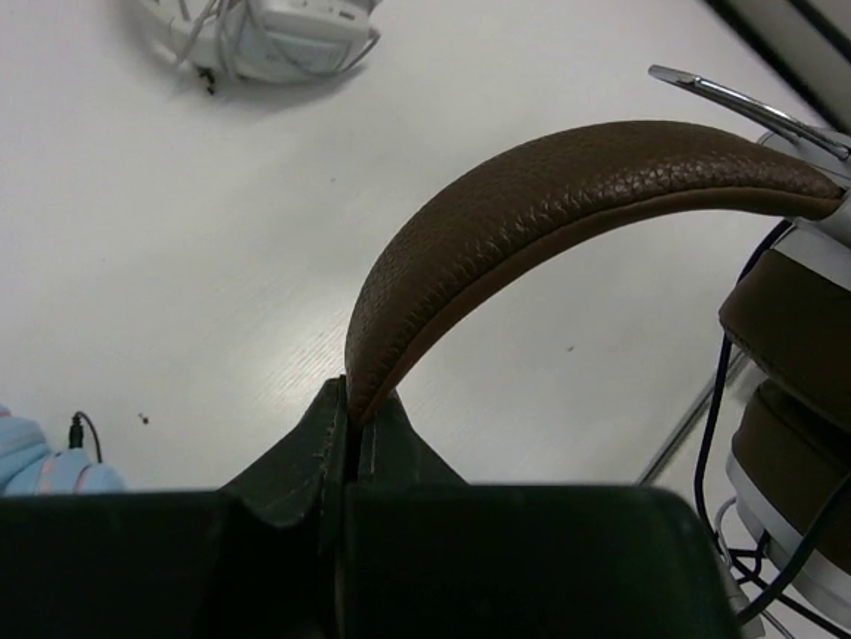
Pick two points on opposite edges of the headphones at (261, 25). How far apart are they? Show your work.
True span ≈ 17.6 cm
Edge pixels: (142, 25), (368, 25)
Apparent span = 368 − 142 = 226 px
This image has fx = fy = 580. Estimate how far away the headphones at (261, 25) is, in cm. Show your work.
Distance from the camera = focal length × true span / apparent span = 580 × 17.6 / 226 = 45.2 cm
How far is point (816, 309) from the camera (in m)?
0.126
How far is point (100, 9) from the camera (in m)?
0.478
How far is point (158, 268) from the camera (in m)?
0.435
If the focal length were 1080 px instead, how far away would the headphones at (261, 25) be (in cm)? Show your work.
Distance from the camera = focal length × true span / apparent span = 1080 × 17.6 / 226 = 84.1 cm
